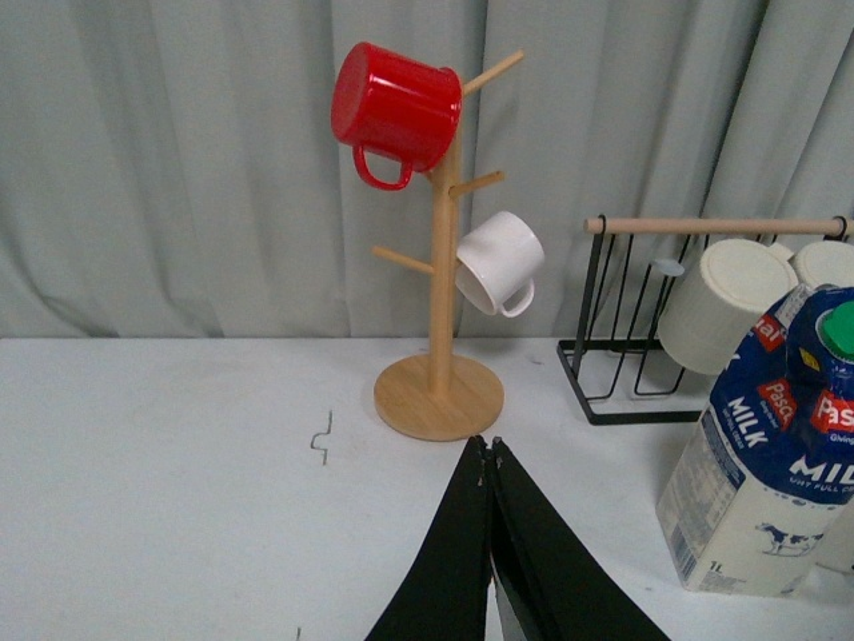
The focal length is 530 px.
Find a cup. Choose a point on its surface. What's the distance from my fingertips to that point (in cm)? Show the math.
Where the fingertips would meet: at (473, 440), depth ≈ 10.2 cm
Cup: at (499, 254), depth ≈ 44.9 cm
Ahead = object depth − fingertip depth = 44.9 − 10.2 = 34.7 cm
Right of the fingertips ≈ 5.3 cm
Down from the fingertips ≈ -8.4 cm
Distance = √(ahead² + right² + down²) = √(34.7² + 5.3² + (-8.4)²) = 36.1 cm
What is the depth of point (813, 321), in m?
0.274
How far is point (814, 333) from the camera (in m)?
0.271
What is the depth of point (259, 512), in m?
0.409
